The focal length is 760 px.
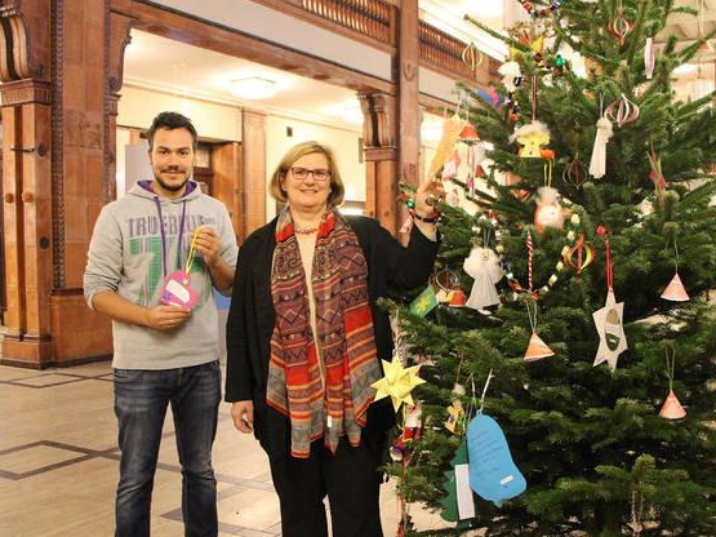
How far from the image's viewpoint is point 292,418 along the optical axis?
2.08m

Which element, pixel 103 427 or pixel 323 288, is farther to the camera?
pixel 103 427

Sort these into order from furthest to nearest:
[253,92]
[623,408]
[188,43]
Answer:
1. [253,92]
2. [188,43]
3. [623,408]

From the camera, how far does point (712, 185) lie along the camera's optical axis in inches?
71.8

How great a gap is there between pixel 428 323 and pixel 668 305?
0.63 m

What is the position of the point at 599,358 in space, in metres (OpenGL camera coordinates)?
(0.54, -0.20, -1.68)

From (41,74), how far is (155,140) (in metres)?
5.58

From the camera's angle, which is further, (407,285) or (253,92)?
(253,92)

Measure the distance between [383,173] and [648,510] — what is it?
11369 mm

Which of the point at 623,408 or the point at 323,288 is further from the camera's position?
the point at 323,288

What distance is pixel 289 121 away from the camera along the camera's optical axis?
16.0 metres

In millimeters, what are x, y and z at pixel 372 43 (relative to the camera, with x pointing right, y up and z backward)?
(229, 3537, -12054)

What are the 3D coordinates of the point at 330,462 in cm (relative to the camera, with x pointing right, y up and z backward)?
(-8, -56, -217)

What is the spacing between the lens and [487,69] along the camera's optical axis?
1438 centimetres

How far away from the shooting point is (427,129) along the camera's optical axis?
17515 millimetres

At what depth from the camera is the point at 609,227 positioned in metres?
1.88

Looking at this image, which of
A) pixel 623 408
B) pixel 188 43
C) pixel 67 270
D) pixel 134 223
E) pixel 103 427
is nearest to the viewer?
pixel 623 408

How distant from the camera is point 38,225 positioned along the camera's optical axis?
24.2ft

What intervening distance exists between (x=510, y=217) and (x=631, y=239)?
0.42 metres

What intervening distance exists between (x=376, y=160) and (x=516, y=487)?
11.5m

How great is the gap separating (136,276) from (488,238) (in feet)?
3.77

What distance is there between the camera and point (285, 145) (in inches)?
621

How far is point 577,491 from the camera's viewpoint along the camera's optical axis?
170 centimetres
